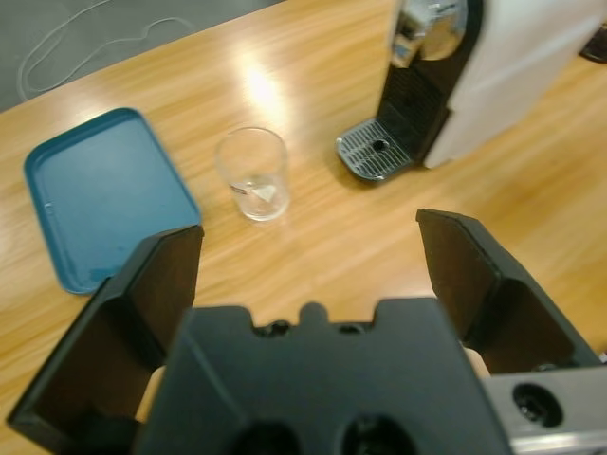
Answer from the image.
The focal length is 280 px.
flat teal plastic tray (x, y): (96, 199)
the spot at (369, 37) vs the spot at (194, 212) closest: the spot at (194, 212)
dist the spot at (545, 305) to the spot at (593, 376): 2.1 centimetres
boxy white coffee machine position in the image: (512, 66)
